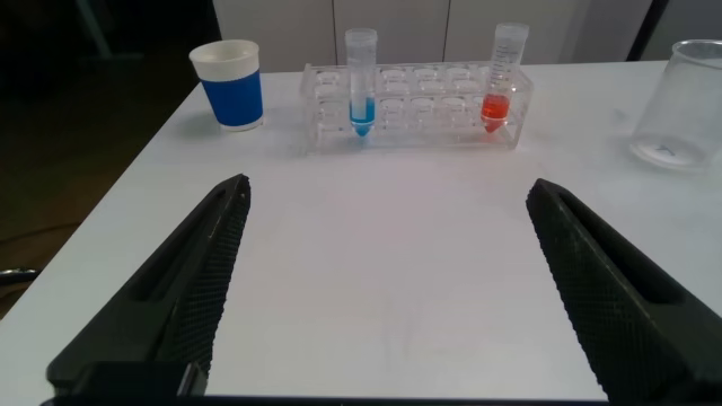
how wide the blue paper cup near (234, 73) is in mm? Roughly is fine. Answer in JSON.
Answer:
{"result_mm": 64}
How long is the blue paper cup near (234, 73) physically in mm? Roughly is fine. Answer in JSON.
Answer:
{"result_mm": 108}
